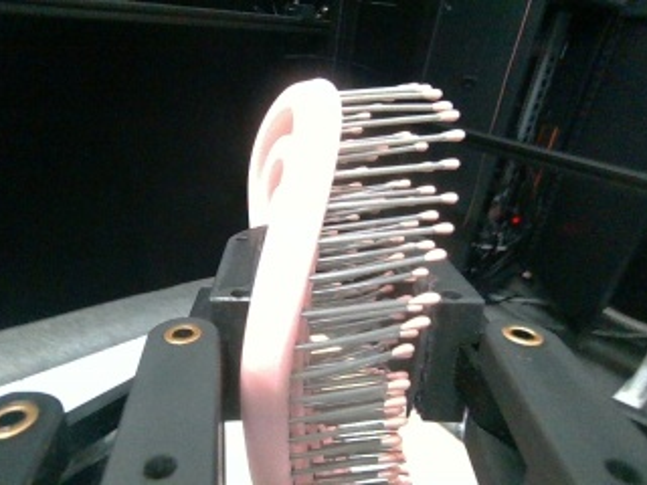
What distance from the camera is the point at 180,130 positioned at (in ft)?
3.787

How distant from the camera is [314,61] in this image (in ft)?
4.333

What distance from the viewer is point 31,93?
89.0 cm

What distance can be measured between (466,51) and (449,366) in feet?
4.728

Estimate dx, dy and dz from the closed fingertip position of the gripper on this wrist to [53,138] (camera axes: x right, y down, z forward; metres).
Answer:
(-0.621, -0.248, 0.844)

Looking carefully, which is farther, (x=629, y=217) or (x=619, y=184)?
(x=629, y=217)

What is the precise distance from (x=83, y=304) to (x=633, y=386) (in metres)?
1.691

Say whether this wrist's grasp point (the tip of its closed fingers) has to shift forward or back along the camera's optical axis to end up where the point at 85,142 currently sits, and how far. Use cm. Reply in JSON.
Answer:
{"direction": "forward", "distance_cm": 89.6}

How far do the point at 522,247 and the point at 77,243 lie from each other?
5.372ft

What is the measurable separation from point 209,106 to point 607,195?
1323 mm

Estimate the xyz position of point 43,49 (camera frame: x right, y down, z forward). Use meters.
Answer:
(-0.591, -0.409, 0.870)

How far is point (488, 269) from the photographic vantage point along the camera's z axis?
5.754ft

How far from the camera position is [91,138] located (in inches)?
39.89

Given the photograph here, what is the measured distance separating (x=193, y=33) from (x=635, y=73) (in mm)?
1416

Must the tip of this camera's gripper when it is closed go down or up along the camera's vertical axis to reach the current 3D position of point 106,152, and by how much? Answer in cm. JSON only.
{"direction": "up", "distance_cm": 23.2}

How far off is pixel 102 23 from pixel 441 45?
0.977 m

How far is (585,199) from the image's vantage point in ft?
5.405

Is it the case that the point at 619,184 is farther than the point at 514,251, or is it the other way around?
the point at 514,251

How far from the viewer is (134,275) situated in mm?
1252

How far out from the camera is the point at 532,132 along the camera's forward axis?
1.958m

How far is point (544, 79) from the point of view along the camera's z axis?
185.6 centimetres

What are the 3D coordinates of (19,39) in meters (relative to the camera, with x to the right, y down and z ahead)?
(-0.620, -0.416, 0.835)

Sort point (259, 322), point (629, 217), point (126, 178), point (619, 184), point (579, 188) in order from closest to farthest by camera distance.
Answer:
point (259, 322) → point (619, 184) → point (126, 178) → point (629, 217) → point (579, 188)

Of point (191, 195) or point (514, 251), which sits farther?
point (514, 251)

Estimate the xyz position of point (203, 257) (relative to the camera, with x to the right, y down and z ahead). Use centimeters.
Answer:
(-38.4, 4.8, 137.0)

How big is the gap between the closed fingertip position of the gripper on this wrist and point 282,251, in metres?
0.046

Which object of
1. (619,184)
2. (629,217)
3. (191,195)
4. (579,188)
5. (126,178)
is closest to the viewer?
(619,184)
